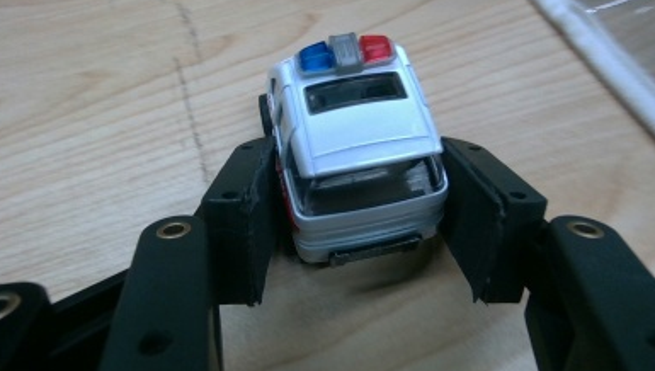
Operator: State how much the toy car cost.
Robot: Can't tell from the photo.
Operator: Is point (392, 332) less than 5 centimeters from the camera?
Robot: nope
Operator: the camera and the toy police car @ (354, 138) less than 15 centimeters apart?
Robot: yep
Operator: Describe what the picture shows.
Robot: A white toy car with a blue and red light bar on its roof sits between the two black jaws of a gripper.
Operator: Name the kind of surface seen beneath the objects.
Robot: It is a light wood-grain surface.
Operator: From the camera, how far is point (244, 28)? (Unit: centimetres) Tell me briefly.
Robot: About 14.3 centimeters.
